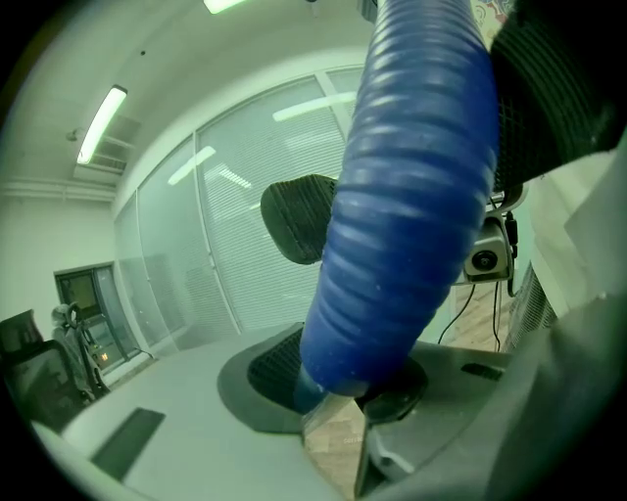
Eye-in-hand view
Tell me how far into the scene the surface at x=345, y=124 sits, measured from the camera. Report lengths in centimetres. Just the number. 83.9
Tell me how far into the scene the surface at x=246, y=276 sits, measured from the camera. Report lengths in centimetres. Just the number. 105.0
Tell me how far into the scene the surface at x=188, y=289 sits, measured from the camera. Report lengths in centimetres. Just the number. 114.0
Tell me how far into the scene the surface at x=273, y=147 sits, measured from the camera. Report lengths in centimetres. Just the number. 91.8
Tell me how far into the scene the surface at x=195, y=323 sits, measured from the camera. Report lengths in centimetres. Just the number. 118.8
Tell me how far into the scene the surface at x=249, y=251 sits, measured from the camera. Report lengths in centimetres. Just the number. 102.4
